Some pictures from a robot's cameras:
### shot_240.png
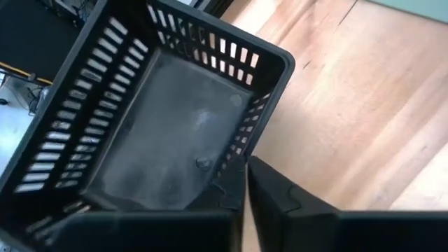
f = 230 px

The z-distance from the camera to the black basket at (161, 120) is 6.4 in.
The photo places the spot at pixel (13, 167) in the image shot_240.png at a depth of 4.2 in.
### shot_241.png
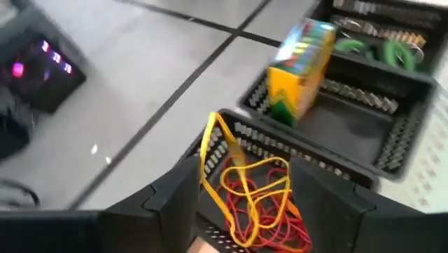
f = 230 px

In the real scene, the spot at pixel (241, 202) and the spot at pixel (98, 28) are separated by 117.3 in, point to point.
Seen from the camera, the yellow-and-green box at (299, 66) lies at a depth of 7.4 in.
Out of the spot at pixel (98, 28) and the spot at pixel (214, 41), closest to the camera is the spot at pixel (214, 41).
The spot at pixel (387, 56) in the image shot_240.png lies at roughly 5.4 in from the camera.
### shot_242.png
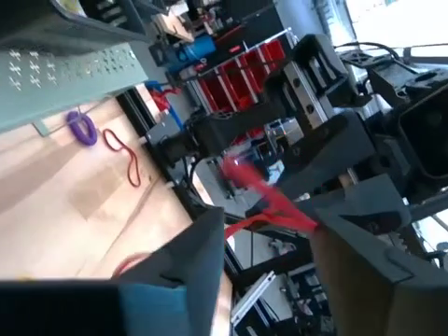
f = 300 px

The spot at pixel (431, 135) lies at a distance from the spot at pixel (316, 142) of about 2.5 in.
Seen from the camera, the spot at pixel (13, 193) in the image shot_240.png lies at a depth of 4.4 in.
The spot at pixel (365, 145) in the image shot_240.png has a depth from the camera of 5.1 in.
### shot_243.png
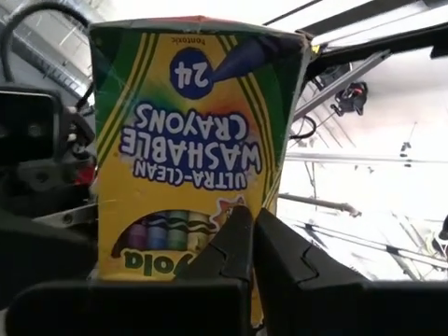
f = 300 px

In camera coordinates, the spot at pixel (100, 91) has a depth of 4.1 in.
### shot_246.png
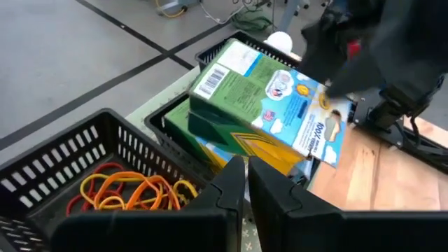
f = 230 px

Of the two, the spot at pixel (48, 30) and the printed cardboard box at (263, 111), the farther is the spot at pixel (48, 30).
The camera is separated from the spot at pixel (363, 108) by 23.3 in.
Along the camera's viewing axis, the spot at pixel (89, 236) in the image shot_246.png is 1.4 in out.
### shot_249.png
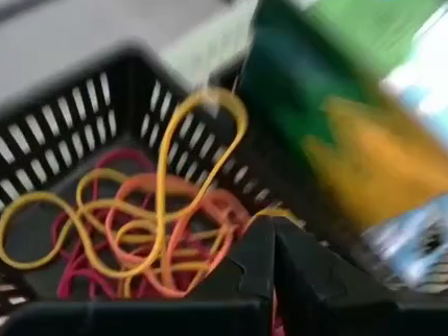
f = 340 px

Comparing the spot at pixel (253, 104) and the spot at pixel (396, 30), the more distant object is the spot at pixel (253, 104).
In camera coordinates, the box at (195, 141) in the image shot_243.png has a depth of 4.2 in.
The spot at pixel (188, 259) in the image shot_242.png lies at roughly 2.7 in from the camera.
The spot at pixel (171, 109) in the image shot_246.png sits 9.1 in from the camera.
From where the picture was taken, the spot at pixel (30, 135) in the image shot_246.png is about 50.3 in away.
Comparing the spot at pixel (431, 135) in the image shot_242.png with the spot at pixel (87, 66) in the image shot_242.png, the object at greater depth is the spot at pixel (87, 66) in the image shot_242.png.
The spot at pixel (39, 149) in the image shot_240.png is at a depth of 4.5 in.
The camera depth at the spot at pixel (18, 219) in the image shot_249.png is 6.2 in.
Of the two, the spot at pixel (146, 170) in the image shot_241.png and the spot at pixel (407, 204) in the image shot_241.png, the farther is the spot at pixel (146, 170) in the image shot_241.png.
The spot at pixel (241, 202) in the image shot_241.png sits 9.2 in from the camera.
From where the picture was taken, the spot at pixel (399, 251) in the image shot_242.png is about 2.7 in away.
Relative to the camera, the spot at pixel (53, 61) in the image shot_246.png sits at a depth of 66.3 in.
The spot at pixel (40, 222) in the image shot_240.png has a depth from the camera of 4.7 in.
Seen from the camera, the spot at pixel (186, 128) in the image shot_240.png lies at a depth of 6.3 in.
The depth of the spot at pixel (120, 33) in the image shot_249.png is 57.0 in.
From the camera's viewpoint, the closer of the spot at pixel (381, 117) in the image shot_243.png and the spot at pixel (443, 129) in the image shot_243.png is the spot at pixel (443, 129) in the image shot_243.png.
